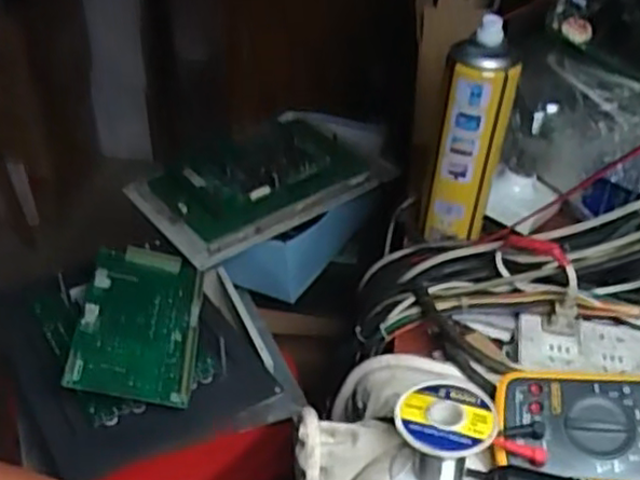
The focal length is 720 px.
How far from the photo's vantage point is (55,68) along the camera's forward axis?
57.21 inches

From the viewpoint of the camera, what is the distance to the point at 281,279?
2.884 ft

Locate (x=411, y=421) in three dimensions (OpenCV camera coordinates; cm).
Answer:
(5.9, 11.8, 46.1)

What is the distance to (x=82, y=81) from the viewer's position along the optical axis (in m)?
1.519

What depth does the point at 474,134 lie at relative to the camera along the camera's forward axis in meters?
0.661

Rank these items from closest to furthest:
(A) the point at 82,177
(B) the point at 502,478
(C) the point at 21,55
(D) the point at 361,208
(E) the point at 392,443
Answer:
(B) the point at 502,478 < (E) the point at 392,443 < (D) the point at 361,208 < (C) the point at 21,55 < (A) the point at 82,177

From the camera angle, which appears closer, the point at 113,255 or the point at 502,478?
the point at 502,478

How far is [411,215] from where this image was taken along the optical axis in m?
0.785

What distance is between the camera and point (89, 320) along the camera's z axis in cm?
70.3

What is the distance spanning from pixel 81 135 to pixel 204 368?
3.200 ft

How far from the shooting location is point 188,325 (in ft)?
2.429

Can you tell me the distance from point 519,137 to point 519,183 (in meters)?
0.048

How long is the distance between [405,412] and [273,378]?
1.001 feet

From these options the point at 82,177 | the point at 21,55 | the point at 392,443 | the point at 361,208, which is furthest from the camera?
the point at 82,177

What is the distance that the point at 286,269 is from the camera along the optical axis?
0.876 meters

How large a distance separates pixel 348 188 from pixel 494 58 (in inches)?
13.11

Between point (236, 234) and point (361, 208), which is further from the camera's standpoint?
point (361, 208)

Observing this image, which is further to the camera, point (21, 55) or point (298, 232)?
point (21, 55)

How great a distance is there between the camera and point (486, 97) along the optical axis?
636 millimetres

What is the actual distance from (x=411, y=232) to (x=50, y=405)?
1.391ft

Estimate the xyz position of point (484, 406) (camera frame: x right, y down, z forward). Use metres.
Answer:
(0.107, 0.110, 0.470)

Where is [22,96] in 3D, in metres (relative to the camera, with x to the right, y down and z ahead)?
(-0.598, -0.284, 1.463)

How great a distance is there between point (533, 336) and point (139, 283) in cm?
40.5
